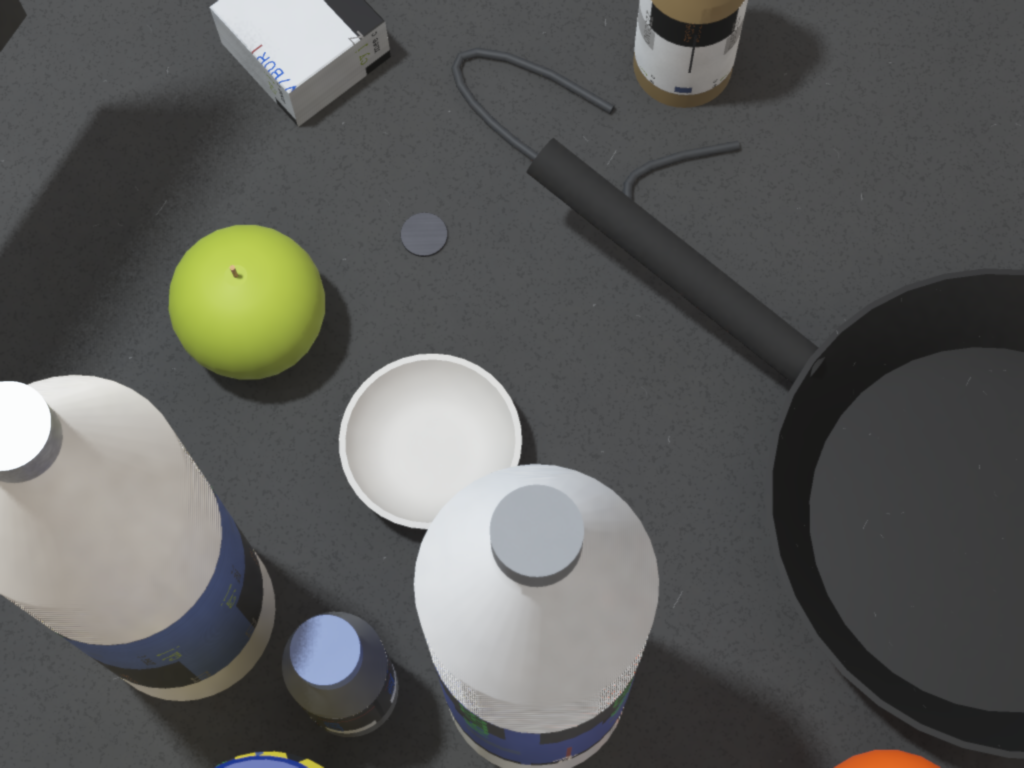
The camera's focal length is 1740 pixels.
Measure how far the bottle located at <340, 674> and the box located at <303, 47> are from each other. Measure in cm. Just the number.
34.9
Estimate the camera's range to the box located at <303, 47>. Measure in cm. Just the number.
91.3
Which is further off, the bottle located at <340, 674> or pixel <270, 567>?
pixel <270, 567>
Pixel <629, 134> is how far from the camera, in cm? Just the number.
93.9
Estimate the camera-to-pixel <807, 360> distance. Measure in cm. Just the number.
84.9
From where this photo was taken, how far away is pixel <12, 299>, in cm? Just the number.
91.3
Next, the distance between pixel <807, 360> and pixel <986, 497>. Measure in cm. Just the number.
11.6
